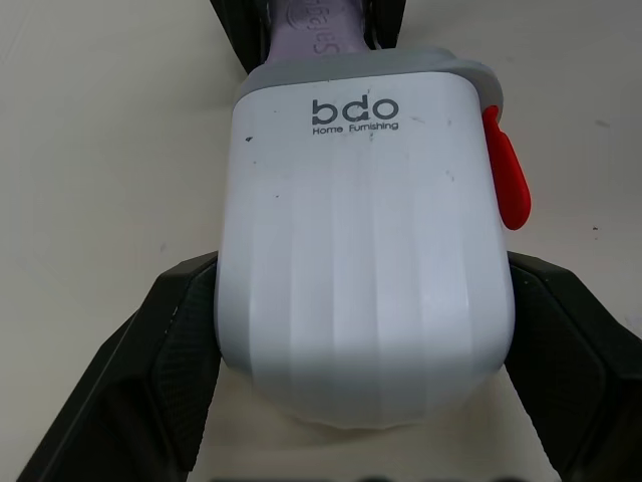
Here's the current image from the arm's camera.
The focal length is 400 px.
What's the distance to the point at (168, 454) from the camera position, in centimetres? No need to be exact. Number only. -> 7
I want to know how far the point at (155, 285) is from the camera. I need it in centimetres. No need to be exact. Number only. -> 7
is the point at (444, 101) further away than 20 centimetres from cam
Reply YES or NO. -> NO.
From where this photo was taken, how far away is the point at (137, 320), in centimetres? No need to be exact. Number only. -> 7
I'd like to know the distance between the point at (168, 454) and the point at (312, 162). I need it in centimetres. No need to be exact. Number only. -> 6
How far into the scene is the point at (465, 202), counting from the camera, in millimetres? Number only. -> 79
